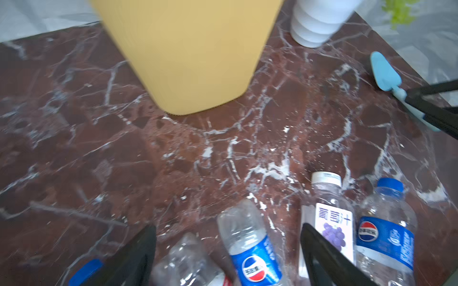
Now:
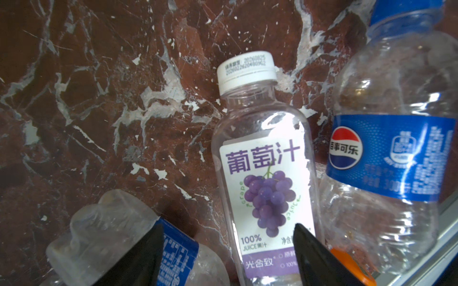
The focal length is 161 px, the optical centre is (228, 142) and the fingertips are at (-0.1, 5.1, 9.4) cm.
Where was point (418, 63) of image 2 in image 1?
[396, 209]
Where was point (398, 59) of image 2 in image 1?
[388, 205]
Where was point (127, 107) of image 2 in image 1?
[260, 165]
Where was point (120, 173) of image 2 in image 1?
[241, 194]
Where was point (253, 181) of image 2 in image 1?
[327, 226]
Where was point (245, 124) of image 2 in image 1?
[326, 198]
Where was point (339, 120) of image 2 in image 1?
[365, 218]
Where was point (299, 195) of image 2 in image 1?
[347, 245]
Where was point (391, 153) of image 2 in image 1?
[390, 237]
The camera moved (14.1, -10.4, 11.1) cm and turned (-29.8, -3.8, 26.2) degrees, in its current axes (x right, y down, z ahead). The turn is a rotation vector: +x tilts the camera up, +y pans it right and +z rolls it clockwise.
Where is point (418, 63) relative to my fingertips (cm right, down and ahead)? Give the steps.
In image 1: (396, 209)
Lens distortion: small, but non-square pixels can throw off triangulation
Estimated depth ~ 8.5 cm
Right of the camera ~ 10.1 cm
Down from the camera ~ -3.9 cm
Offset = (right, down, depth) - fingertips = (10.1, -3.9, 8.5) - (-0.1, 5.1, 9.4) = (10.2, -9.0, -0.9) cm
Between the fingers? no
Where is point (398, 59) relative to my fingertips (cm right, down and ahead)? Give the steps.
In image 1: (388, 205)
Lens distortion: small, but non-square pixels can throw off triangulation
Estimated depth ~ 9.2 cm
Right of the camera ~ 9.8 cm
Down from the camera ~ -4.5 cm
Offset = (right, down, depth) - fingertips = (9.8, -4.5, 9.2) - (-0.1, 5.1, 9.4) = (9.9, -9.6, -0.2) cm
Between the fingers? no
